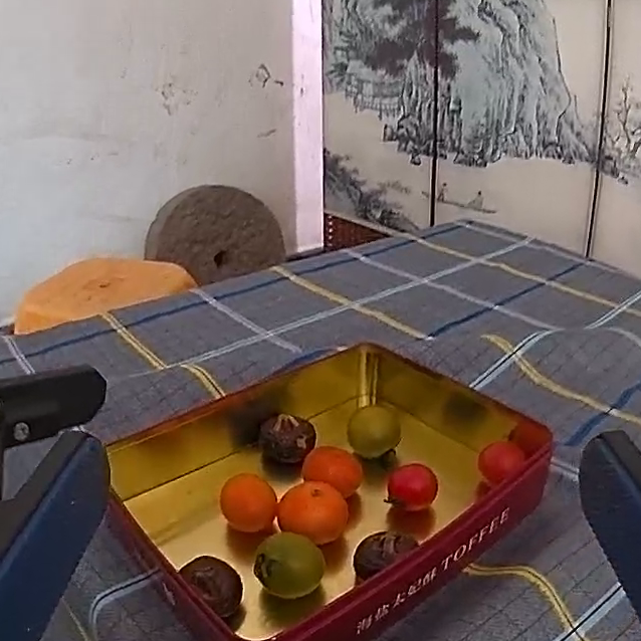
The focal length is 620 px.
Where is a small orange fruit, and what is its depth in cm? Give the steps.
Location: (310, 508)
Edges: (281, 496), (347, 525)
Span in the image = √((347 - 281)² + (525 - 496)²) = 72 px
Real span ≈ 4.0 cm
Distance = focal length · real span / span in the image = 620 · 4.0 / 72 = 34.4 cm
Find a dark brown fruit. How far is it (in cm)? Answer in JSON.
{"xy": [210, 576], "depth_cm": 28.1}
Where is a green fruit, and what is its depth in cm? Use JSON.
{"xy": [288, 563], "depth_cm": 28.8}
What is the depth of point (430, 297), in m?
0.679
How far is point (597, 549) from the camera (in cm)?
31.8
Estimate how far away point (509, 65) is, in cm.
140.2
